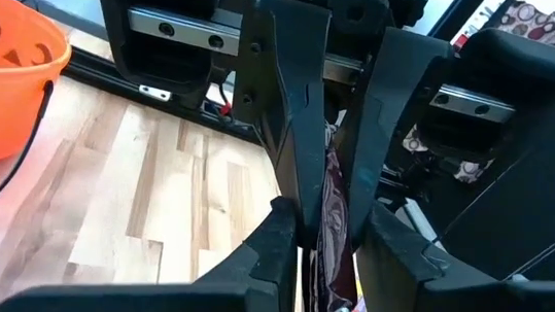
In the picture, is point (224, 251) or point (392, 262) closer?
point (392, 262)

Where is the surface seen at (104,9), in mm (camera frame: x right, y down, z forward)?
(-67, -57, 132)

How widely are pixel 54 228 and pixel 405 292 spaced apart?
388 millimetres

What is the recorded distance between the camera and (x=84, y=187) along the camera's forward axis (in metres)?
0.41

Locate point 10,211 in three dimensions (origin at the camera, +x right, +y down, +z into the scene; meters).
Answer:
(-0.266, 0.056, 0.345)

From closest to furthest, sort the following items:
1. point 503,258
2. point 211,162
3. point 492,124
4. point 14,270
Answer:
point 492,124
point 14,270
point 211,162
point 503,258

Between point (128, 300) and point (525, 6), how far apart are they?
10.469 ft

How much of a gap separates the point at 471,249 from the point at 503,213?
341mm

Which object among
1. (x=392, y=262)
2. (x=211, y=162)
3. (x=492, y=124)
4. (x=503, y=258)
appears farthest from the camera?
(x=503, y=258)

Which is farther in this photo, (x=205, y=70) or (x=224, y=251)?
(x=224, y=251)

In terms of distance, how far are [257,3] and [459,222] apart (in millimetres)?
2732

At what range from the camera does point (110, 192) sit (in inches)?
16.63

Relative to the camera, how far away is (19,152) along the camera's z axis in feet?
1.30

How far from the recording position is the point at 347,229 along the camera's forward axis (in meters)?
0.09

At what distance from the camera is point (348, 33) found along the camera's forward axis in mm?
137

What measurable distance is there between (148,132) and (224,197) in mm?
163

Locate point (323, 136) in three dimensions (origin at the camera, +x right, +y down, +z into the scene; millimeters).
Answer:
(14, -6, 102)

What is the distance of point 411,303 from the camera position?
6.2 centimetres

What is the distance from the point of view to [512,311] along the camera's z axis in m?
0.04

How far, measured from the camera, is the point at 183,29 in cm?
13.8

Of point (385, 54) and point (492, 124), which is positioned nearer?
point (385, 54)

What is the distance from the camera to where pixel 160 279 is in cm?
36.7

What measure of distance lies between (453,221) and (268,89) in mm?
2742
